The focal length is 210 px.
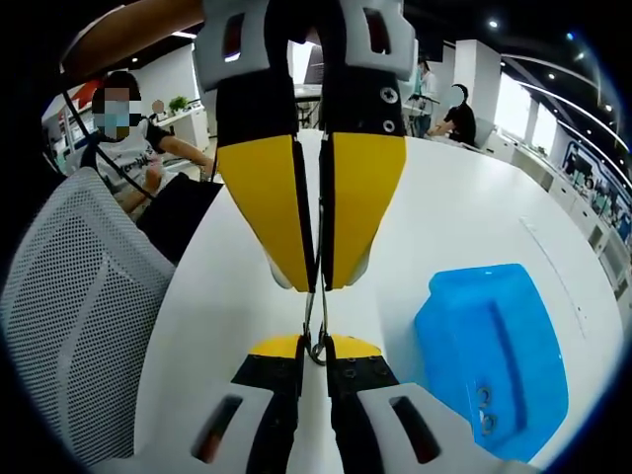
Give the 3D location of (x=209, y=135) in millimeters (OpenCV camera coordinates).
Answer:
(-2115, -2062, 3309)

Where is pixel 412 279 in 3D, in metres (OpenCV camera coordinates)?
(0.090, 0.037, 0.184)

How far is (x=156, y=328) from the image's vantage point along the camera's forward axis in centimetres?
13.5

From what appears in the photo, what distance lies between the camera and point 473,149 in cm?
148.6

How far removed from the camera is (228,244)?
8.53 inches

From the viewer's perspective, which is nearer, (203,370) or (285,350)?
(285,350)

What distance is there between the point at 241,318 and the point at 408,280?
0.502 feet

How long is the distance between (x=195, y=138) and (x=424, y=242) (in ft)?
11.34

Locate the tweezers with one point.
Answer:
(313, 313)

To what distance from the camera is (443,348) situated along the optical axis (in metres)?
0.10

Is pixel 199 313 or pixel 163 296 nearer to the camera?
pixel 199 313

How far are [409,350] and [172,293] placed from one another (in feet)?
0.71

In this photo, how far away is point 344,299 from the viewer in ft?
0.56

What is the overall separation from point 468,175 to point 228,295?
53.9cm

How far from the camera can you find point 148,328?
14.7 cm

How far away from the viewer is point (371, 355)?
0.08 meters

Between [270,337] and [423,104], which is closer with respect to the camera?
[270,337]

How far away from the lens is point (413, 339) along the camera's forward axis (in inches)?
5.56
